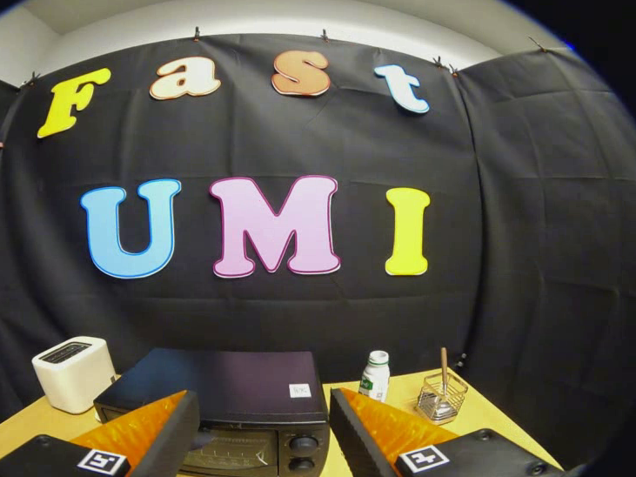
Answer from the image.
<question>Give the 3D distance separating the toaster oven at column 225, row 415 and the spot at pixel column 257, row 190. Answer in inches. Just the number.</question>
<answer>25.7</answer>
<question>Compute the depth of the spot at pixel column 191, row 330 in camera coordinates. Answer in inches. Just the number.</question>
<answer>27.5</answer>
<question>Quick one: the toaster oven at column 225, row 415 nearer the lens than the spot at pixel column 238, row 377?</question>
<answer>Yep.</answer>
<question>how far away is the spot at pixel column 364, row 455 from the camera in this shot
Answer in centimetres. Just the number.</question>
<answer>7.4</answer>
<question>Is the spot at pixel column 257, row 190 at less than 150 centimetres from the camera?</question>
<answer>Yep.</answer>
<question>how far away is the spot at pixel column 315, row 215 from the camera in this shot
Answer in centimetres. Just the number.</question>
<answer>81.2</answer>
